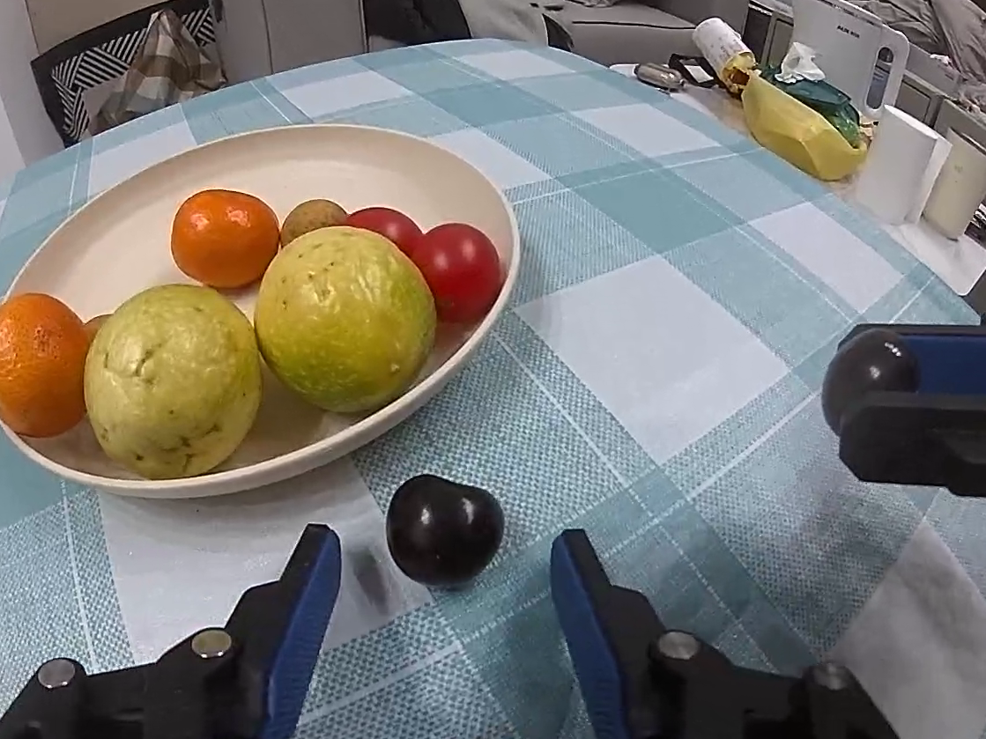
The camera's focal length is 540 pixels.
Grasp planning: width of the dark plum, in cm?
3.1 centimeters.

How far is the cream bowl near (107, 235) to the counter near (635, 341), in cm?
27.7 centimeters.

camera to the dark plum distance pls
(Unit: cm)
13.6 centimeters.

